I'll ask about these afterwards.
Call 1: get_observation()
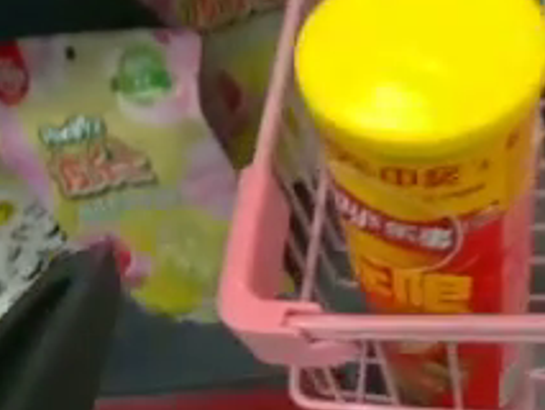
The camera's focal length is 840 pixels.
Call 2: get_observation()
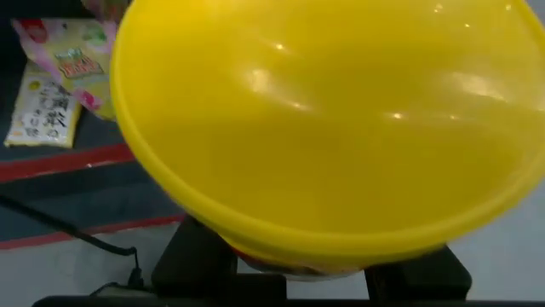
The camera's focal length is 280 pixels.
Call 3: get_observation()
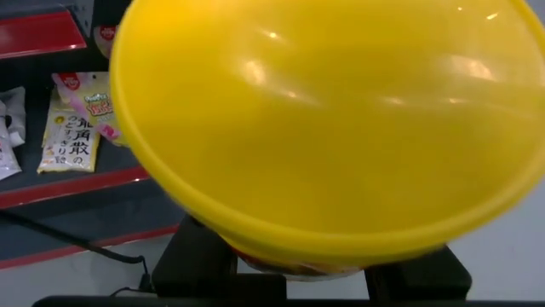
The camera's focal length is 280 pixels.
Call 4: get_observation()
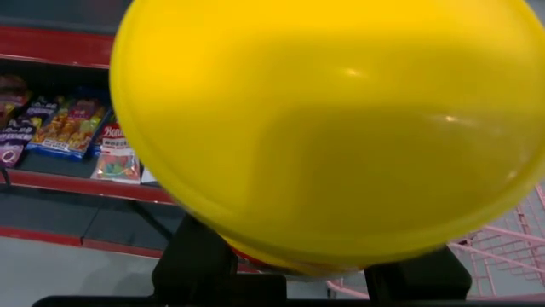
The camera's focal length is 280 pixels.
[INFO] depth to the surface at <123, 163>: 700 millimeters
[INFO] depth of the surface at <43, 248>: 1045 millimeters
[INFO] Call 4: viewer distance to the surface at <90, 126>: 754 millimeters
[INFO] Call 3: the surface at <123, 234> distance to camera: 1009 millimeters
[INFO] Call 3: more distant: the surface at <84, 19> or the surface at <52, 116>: the surface at <52, 116>
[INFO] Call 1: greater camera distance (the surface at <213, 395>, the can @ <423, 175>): the surface at <213, 395>
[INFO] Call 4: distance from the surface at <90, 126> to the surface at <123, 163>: 163 millimeters
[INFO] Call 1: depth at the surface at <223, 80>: 590 millimeters
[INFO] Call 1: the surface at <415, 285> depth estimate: 271 millimeters
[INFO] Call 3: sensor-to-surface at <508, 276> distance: 978 millimeters
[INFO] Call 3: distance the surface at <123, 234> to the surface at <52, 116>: 488 millimeters
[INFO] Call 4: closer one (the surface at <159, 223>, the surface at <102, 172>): the surface at <102, 172>
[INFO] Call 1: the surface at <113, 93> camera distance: 484 millimeters
